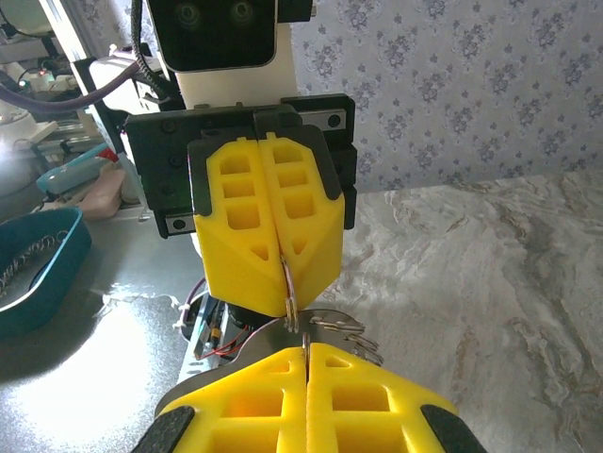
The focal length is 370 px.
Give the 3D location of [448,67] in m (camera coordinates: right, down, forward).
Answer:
(0.239, -0.260, 0.596)

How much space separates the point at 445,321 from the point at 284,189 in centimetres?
38.8

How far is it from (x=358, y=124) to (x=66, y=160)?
3.028 ft

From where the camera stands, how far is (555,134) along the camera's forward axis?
2.184 feet

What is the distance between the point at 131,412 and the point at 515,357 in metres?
0.430

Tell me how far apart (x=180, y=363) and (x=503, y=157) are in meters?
0.659

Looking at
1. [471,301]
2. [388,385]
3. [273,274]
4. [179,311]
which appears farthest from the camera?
[179,311]

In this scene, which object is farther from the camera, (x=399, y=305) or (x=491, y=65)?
(x=491, y=65)

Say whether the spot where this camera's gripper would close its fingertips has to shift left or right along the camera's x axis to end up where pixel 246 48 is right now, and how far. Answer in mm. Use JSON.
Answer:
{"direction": "left", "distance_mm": 22}

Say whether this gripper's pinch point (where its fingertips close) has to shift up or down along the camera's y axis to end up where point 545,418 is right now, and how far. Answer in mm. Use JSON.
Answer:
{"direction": "down", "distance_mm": 146}

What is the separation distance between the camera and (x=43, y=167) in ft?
3.660

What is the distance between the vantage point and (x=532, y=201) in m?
0.596

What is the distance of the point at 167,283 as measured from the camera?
564 mm

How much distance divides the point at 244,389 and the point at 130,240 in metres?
0.666

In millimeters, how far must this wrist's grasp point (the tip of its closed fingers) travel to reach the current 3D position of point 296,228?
42

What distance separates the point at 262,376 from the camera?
0.248 feet

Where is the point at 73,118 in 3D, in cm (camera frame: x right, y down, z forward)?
(-73.9, -34.9, 117.2)

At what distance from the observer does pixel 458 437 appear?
5.5 cm

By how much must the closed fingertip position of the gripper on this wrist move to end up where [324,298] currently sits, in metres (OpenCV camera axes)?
(0.028, 0.062, 0.406)

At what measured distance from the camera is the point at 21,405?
1.429ft

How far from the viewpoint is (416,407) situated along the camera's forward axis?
0.063 m

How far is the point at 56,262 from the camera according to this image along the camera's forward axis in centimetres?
54.4

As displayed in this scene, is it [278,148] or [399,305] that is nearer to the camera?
[278,148]

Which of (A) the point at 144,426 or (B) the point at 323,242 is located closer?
(B) the point at 323,242

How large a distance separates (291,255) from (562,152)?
77.4 cm

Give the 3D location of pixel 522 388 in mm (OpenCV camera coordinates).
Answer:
(223, 164, 370)

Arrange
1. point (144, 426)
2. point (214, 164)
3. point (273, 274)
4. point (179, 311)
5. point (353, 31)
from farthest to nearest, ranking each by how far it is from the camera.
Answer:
point (353, 31)
point (179, 311)
point (144, 426)
point (214, 164)
point (273, 274)
